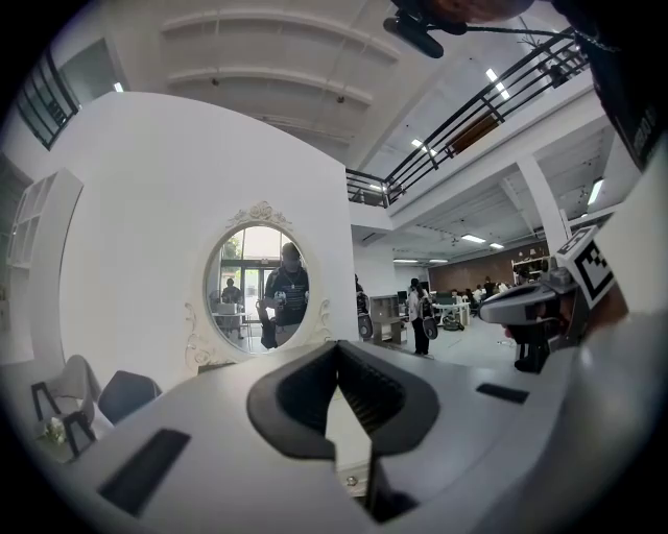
Question: Find the distance between pixel (x=408, y=128) and the camera. Use centimetres. Roughly is fine.
Answer: 341 cm

Question: Give the depth of pixel (x=336, y=150) relative to the camera. Use centimetres. Roughly is fine.
Answer: 444 cm

Question: For this image, determine the depth of pixel (x=257, y=243). Use centimetres. Roughly is fine.
Answer: 68 cm

Question: How far into the scene is pixel (x=349, y=289), counting from the camera, in centimetres? Roughly is fine.
Answer: 80 cm

Question: So how far away from us is pixel (x=257, y=190) in this picture, in centimetres? Roughly is fine.
Answer: 68 cm

Question: Which is further into the scene, pixel (x=468, y=319) or pixel (x=319, y=199)?
Answer: Pixel (x=468, y=319)

